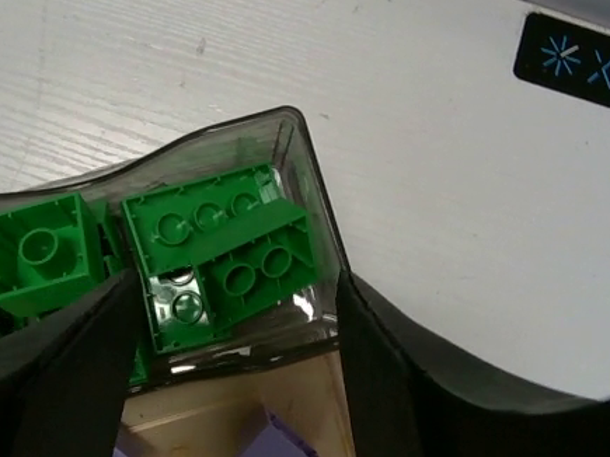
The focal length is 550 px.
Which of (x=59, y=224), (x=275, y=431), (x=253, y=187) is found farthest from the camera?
(x=253, y=187)

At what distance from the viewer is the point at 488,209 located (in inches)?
10.11

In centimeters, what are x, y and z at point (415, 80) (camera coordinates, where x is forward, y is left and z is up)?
(25.5, -5.0, 6.8)

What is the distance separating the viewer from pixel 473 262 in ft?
0.834

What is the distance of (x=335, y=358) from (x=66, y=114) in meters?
0.160

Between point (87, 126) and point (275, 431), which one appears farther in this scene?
point (87, 126)

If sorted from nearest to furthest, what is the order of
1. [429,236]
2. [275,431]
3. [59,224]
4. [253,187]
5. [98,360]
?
[98,360]
[59,224]
[275,431]
[253,187]
[429,236]

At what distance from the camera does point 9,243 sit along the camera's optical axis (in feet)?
0.571

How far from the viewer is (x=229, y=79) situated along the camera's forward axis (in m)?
0.244

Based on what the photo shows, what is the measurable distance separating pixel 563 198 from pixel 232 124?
0.544 feet

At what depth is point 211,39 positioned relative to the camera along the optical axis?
24.4 centimetres

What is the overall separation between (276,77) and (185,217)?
81 millimetres

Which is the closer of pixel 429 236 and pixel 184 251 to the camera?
pixel 184 251

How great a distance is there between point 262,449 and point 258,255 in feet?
0.235

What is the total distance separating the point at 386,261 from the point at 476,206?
4.9 centimetres

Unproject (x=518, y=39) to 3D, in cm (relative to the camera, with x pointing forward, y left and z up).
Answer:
(26.3, -9.9, 8.8)

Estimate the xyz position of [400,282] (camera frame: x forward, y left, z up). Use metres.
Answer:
(0.249, -0.042, -0.024)

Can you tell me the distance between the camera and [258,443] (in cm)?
20.3

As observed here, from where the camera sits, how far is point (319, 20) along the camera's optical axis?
9.88 inches

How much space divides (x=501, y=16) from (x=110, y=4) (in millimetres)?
181

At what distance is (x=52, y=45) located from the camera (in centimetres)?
23.4

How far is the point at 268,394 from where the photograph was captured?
0.237m

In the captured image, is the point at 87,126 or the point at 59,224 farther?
the point at 87,126
